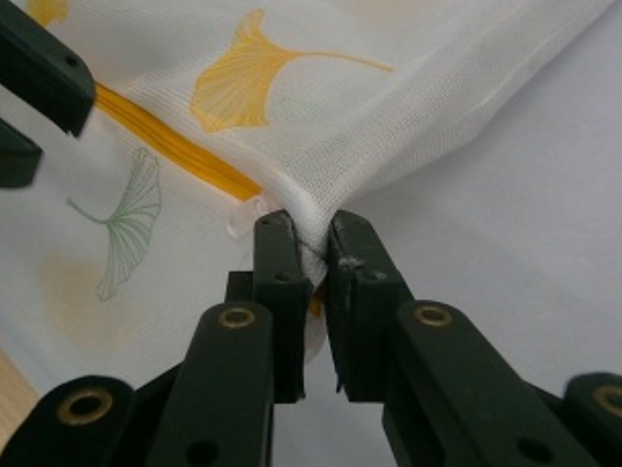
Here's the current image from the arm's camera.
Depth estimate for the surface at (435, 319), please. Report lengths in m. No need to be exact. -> 0.07 meters
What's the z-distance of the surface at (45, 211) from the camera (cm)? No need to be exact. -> 18 centimeters
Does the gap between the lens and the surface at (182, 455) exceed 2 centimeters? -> yep
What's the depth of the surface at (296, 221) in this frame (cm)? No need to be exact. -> 10 centimeters
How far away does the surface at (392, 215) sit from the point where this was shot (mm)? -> 160 millimeters
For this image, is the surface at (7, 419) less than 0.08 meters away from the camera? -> nope
